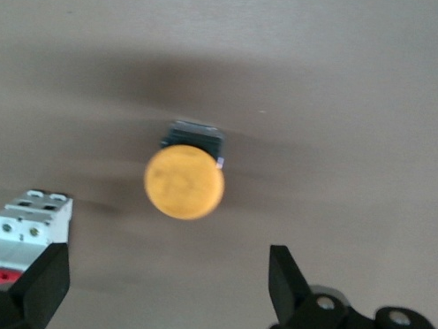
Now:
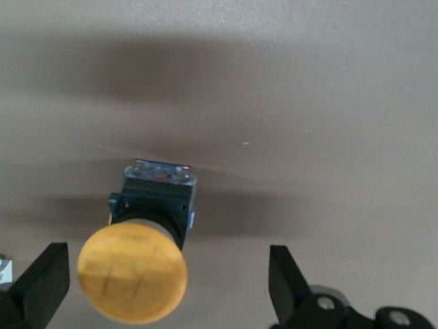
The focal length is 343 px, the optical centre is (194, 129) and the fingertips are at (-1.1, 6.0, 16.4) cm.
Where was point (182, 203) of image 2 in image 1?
[214, 147]
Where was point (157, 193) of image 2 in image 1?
[195, 139]
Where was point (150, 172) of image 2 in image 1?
[188, 128]
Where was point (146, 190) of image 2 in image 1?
[186, 137]
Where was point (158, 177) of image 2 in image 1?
[195, 131]
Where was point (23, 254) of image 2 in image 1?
[82, 193]
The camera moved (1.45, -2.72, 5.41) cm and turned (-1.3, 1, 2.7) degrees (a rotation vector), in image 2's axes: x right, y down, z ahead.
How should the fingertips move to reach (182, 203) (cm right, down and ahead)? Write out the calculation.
Same point in image 1: (214, 147)
Lens distortion: small
Without the rotation = (214, 147) rotated by (1.3, -1, -2.7) degrees = (209, 138)
Shift in y = 138 − 203 = -65 px
Pixels from centre = 138 − 129 = 9 px
Depth = (focal length × move down − pixels from centre × move ahead) ÷ shift = (343 × (-2.72) − 9 × 5.41) ÷ (-65) = (-932.96 − 48.69) ÷ (-65) = -981.65 ÷ (-65) = 15.1 cm
Right of the camera = (x − centre x) × depth ÷ focal length = (182 − 194) × 15.1 ÷ 343 = -0.5 cm
Down from the camera = (y − centre y) × depth ÷ focal length = (203 − 129) × 15.1 ÷ 343 = 3.3 cm
Offset = (right, down, depth) − fingertips = (-0.5, 3.3, 15.1) − (-1.1, 6.0, 16.4) = (0.6, -2.7, -1.3) cm
Is that point where the fingertips would close? no
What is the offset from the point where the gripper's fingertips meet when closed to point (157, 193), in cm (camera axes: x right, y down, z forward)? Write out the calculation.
Same point in image 1: (195, 139)
Lens distortion: small
Without the rotation = (195, 139) rotated by (1.3, -1, -2.7) degrees = (189, 131)
Shift in y = 131 − 193 = -62 px
Pixels from centre = 131 − 129 = 2 px
Depth = (focal length × move down − pixels from centre × move ahead) ÷ shift = (343 × (-2.72) − 2 × 5.41) ÷ (-62) = (-932.96 − 10.82) ÷ (-62) = -943.78 ÷ (-62) = 15.2 cm
Right of the camera = (x − centre x) × depth ÷ focal length = (157 − 194) × 15.2 ÷ 343 = -1.6 cm
Down from the camera = (y − centre y) × depth ÷ focal length = (193 − 129) × 15.2 ÷ 343 = 2.8 cm
Offset = (right, down, depth) − fingertips = (-1.6, 2.8, 15.2) − (-1.1, 6.0, 16.4) = (-0.5, -3.2, -1.2) cm
Is that point where the fingertips would close? no
